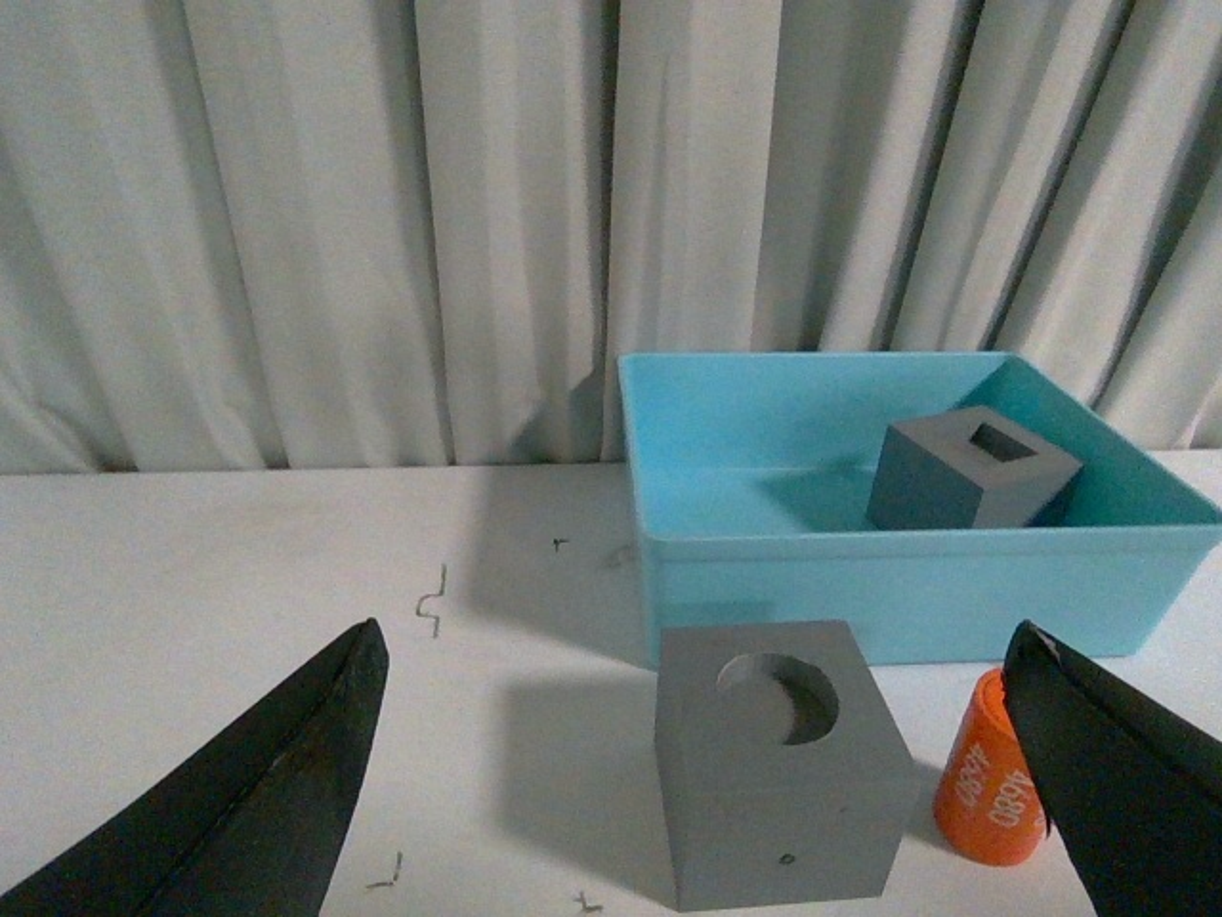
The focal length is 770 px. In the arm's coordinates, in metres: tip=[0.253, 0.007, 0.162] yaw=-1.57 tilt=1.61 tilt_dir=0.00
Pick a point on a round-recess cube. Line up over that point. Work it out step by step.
Round-recess cube: pixel (774, 784)
Where the gripper would land: below the picture
Offset right in the picture ≈ 0.058 m
Offset up in the picture ≈ 0.114 m
Picture right, in the arm's axes = (cos(yaw), sin(yaw)) = (cos(-1.57), sin(-1.57)) = (0.001, -1.000)
Picture up, in the arm's axes = (-sin(yaw), cos(yaw)) = (1.000, 0.001)
Move = offset right × picture right + offset up × picture up = 0.058 × (0.001, -1.000) + 0.114 × (1.000, 0.001) = (0.114, -0.058) m
New position = tip + move = (0.253, 0.007) + (0.114, -0.058) = (0.367, -0.051) m
Length of the move = √(0.114² + (-0.058)²) = 0.128 m
Already lined up (within 0.02 m)? 0.128 ≥ 0.02, so no
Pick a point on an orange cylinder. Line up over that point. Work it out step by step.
Orange cylinder: pixel (988, 772)
Where the gripper would land: below the picture
Offset right in the picture ≈ 0.156 m
Offset up in the picture ≈ 0.140 m
Picture right, in the arm's axes = (cos(yaw), sin(yaw)) = (cos(-1.57), sin(-1.57)) = (0.001, -1.000)
Picture up, in the arm's axes = (-sin(yaw), cos(yaw)) = (1.000, 0.001)
Move = offset right × picture right + offset up × picture up = 0.156 × (0.001, -1.000) + 0.140 × (1.000, 0.001) = (0.140, -0.156) m
New position = tip + move = (0.253, 0.007) + (0.140, -0.156) = (0.393, -0.149) m
Length of the move = √(0.140² + (-0.156)²) = 0.210 m
Already lined up (within 0.02 m)? 0.210 ≥ 0.02, so no
